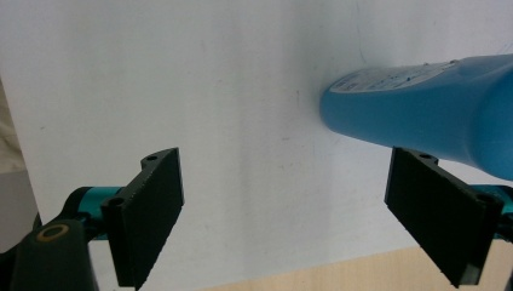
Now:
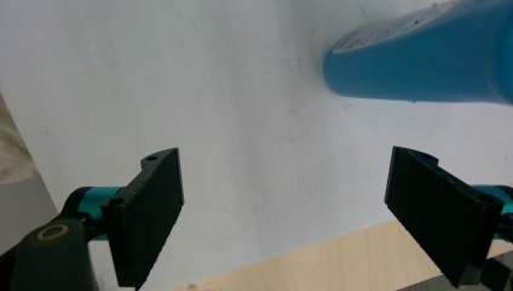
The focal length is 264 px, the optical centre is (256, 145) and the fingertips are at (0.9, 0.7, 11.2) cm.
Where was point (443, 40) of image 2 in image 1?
[430, 102]
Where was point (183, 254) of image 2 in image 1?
[160, 266]
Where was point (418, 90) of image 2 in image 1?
[403, 140]
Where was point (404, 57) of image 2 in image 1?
[395, 109]
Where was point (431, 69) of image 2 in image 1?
[417, 125]
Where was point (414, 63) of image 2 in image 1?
[403, 117]
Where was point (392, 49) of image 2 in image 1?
[385, 100]
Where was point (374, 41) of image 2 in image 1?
[369, 89]
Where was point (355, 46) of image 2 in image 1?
[351, 89]
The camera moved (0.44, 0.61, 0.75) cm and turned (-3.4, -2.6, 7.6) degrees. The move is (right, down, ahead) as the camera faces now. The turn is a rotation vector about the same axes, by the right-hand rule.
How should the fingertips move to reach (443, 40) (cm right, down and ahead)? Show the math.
Match in image 1: (430, 102)
Lens distortion: small
With the camera's turn undone = (430, 102) rotated by (3.4, 2.6, -7.6) degrees = (442, 60)
Shift in y = 60 - 40 = 20 px
Pixels from centre = 60 - 145 = -85 px
Depth = (focal length × move down - pixels from centre × move ahead) / shift = (264 × 0.61 - (-85) × 0.75) / 20 = (161.04 - (-63.75)) / 20 = 224.79 / 20 = 11.2 cm
Right of the camera = (x - centre x) × depth / focal length = (443 - 256) × 11.2 / 264 = 7.9 cm
Down from the camera = (y - centre y) × depth / focal length = (40 - 145) × 11.2 / 264 = -4.5 cm
Offset = (right, down, depth) - fingertips = (7.9, -4.5, 11.2) - (0.9, 0.7, 11.2) = (7.0, -5.2, 0.0) cm
Between the fingers? no
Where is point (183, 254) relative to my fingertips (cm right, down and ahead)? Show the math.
Match in image 1: (160, 266)
Lens distortion: small
With the camera's turn undone = (160, 266) rotated by (3.4, 2.6, -7.6) degrees = (191, 256)
Shift in x = 191 - 183 = 8 px, too small to triangulate
Depth ≈ 25.8 cm
Right of the camera = (x - centre x) × depth / focal length = (183 - 256) × 25.8 / 264 = -7.1 cm
Down from the camera = (y - centre y) × depth / focal length = (254 - 145) × 25.8 / 264 = 10.7 cm
Offset = (right, down, depth) - fingertips = (-7.1, 10.7, 25.8) - (0.9, 0.7, 11.2) = (-8.0, 10.0, 14.6) cm
Between the fingers? no
